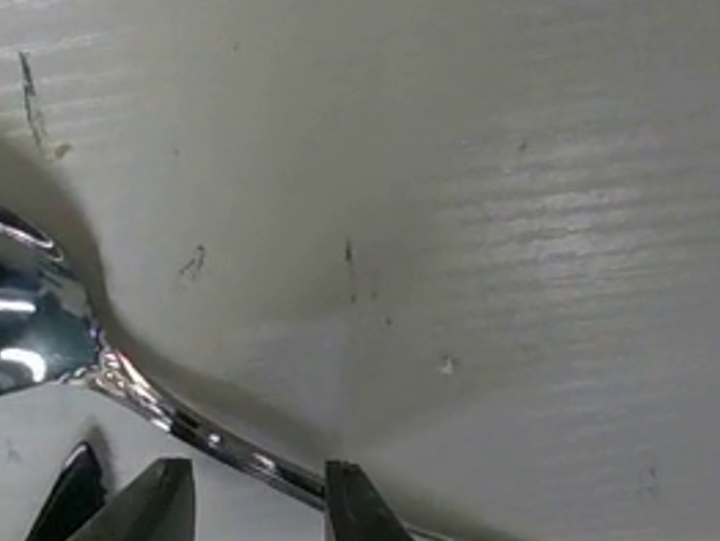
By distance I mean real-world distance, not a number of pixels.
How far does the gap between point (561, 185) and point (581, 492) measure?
0.051 meters

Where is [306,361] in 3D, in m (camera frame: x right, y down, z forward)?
(-0.007, 0.012, 0.146)

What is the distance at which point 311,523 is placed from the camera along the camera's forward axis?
0.530 feet

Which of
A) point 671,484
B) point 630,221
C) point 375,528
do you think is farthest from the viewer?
point 671,484

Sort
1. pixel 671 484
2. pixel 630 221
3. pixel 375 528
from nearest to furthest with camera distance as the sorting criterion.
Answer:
1. pixel 375 528
2. pixel 630 221
3. pixel 671 484

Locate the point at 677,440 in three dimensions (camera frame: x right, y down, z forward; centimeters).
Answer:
(4.5, 2.4, 15.5)

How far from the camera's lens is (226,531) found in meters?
0.162

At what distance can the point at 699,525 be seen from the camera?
0.164 meters

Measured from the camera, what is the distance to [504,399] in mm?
151

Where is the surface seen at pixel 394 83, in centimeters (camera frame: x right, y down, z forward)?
(0.4, -2.1, 12.7)

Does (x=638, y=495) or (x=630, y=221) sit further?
(x=638, y=495)

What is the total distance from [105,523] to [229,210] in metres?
0.042

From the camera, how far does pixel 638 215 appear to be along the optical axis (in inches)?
5.37

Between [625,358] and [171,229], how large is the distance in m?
0.063

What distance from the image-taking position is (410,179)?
0.133 meters

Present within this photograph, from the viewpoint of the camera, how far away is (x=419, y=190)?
134 mm

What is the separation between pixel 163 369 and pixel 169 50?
0.045 metres

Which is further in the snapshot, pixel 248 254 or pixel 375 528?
pixel 248 254

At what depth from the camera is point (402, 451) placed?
6.10 inches

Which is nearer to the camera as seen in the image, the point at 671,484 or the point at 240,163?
the point at 240,163

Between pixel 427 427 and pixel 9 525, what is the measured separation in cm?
6.6

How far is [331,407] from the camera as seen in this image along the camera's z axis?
5.91 inches

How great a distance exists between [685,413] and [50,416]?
3.52 inches
